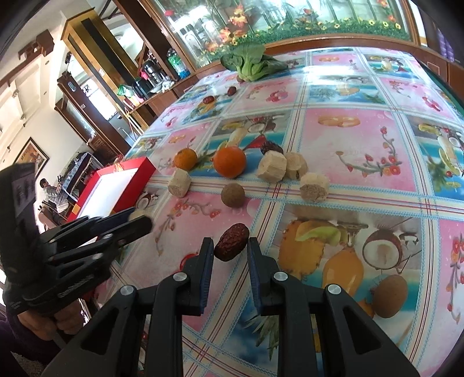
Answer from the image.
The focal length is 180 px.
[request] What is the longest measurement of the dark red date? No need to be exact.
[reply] about 29 mm
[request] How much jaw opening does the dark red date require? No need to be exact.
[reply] about 17 mm
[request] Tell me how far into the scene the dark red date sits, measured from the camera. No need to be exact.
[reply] about 114 mm
